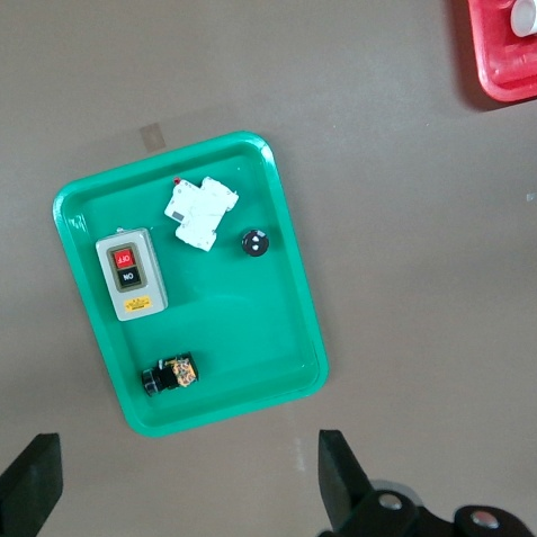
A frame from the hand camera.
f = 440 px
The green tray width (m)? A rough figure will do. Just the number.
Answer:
0.26
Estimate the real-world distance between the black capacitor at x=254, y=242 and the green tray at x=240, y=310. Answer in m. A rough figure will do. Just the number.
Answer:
0.10
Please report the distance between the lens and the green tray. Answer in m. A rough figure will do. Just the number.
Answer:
0.55
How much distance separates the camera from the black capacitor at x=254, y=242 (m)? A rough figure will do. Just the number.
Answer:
0.49
